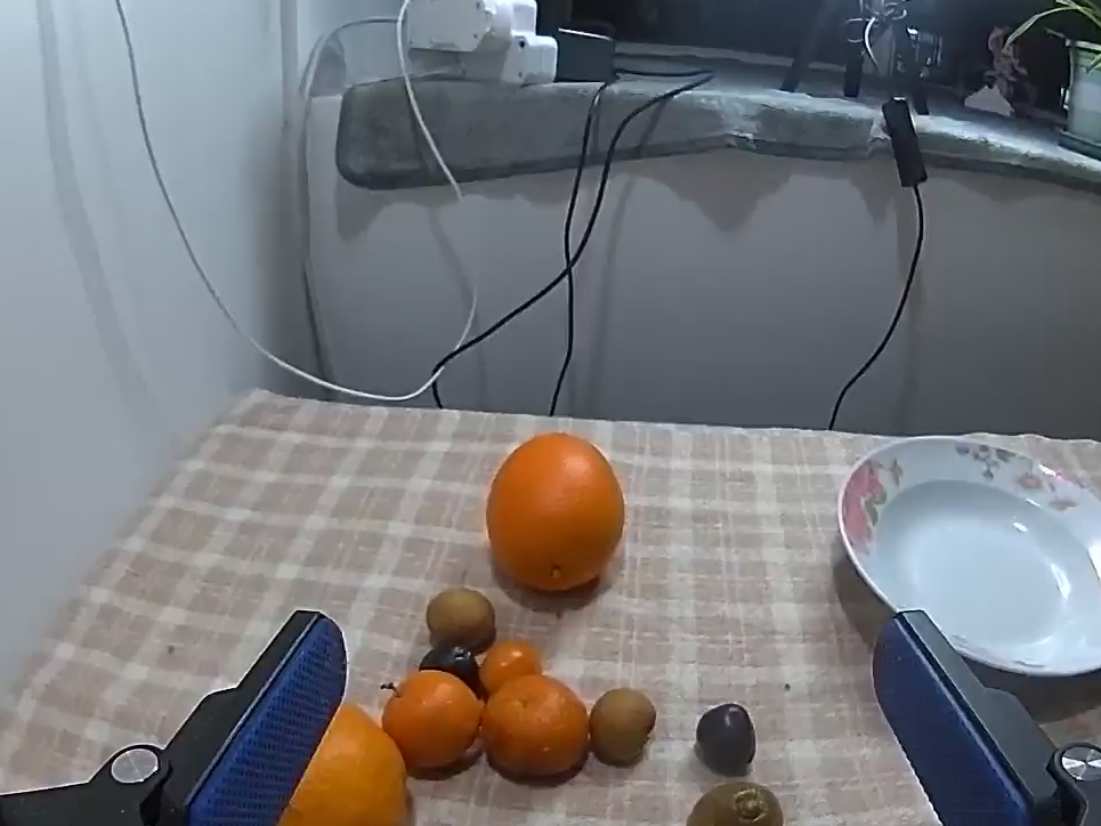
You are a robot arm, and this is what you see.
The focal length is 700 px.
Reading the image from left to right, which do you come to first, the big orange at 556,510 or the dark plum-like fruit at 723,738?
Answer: the big orange
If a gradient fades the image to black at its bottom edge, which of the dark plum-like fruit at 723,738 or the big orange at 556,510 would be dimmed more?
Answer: the dark plum-like fruit
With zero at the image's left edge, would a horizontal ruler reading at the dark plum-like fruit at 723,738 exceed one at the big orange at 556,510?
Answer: yes
